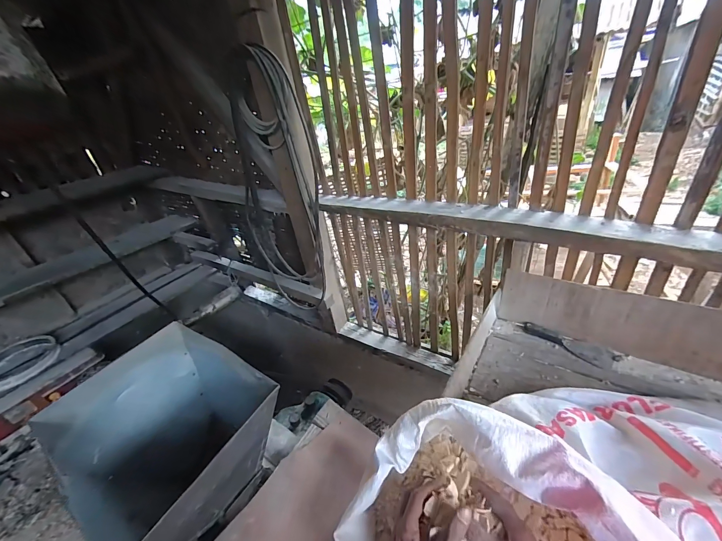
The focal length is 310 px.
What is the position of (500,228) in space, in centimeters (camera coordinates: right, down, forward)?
(33.8, -10.1, 76.3)

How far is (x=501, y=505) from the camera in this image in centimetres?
41.8

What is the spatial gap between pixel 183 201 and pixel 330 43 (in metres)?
1.216

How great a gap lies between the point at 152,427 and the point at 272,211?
817 mm

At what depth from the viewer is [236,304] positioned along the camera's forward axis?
5.428 feet

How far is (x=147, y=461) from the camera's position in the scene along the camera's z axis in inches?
19.50

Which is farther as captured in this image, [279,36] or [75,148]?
[75,148]

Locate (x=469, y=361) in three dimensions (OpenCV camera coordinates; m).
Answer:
(0.248, 0.210, 0.722)

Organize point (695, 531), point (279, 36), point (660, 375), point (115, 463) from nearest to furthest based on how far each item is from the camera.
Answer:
point (695, 531), point (115, 463), point (660, 375), point (279, 36)

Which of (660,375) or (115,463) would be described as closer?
(115,463)

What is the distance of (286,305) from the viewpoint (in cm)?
156.9

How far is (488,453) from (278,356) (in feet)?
5.305

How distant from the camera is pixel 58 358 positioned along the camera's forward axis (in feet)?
4.559

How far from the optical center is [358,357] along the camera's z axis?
1.430m

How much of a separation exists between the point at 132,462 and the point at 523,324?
87.7 centimetres

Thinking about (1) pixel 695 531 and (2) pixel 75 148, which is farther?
(2) pixel 75 148

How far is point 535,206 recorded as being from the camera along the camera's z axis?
76.9 centimetres

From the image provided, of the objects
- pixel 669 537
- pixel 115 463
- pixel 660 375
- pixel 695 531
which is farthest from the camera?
pixel 660 375

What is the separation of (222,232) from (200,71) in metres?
0.724

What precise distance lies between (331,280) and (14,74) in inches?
37.08

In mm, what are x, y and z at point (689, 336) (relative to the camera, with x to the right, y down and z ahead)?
(664, 133, 636)

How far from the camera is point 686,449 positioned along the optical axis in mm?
431

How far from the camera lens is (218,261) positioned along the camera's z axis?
1582 mm
